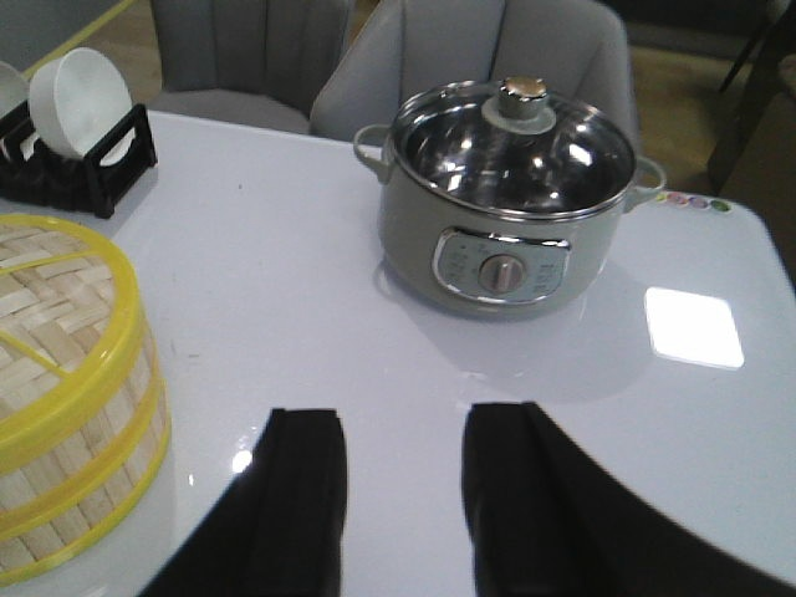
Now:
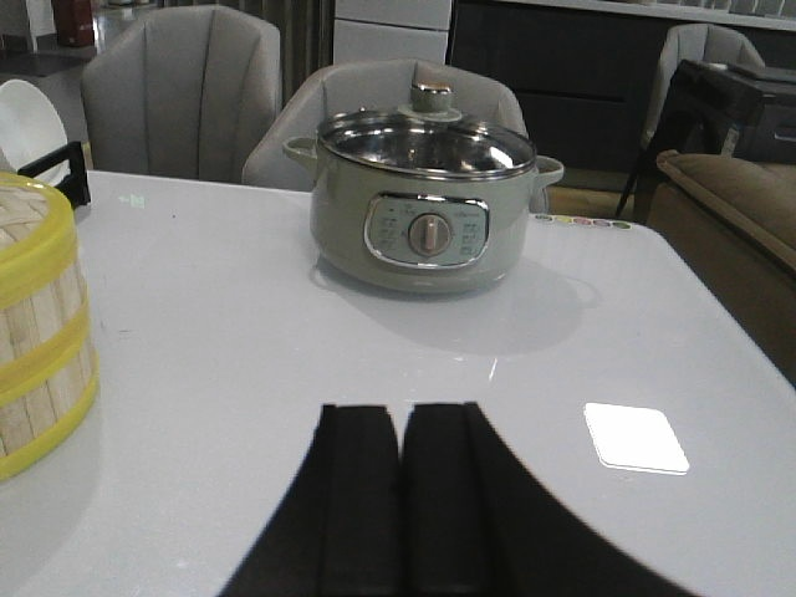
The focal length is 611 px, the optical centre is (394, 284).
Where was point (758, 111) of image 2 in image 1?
out of view
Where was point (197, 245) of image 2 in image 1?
[262, 231]
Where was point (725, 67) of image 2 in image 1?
out of view
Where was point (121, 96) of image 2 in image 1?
out of view
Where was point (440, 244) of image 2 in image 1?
[513, 284]
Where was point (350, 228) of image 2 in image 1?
[418, 251]
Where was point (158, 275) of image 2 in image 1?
[225, 274]
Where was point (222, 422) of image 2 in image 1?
hidden
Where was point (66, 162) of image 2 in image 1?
[132, 130]
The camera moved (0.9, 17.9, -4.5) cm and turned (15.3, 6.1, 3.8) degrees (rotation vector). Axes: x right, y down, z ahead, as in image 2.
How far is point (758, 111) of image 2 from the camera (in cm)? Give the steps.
In image 1: out of view, so can't triangulate
Depth by eye: about 163.9 cm
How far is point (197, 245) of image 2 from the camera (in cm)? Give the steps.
In image 1: (262, 231)
Lens distortion: small
With the camera's turn undone = (262, 231) rotated by (-15.3, -6.1, -3.8) degrees = (191, 408)
Shift in y = 408 - 245 = 163 px
Pixels from centre = 408 - 284 = 124 px
Depth = (focal length * move down - pixels from centre * move ahead) / shift = (611 * 17.9 - 124 * (-4.5)) / 163 = (10936.9 - (-558)) / 163 = 11494.9 / 163 = 70.5 cm
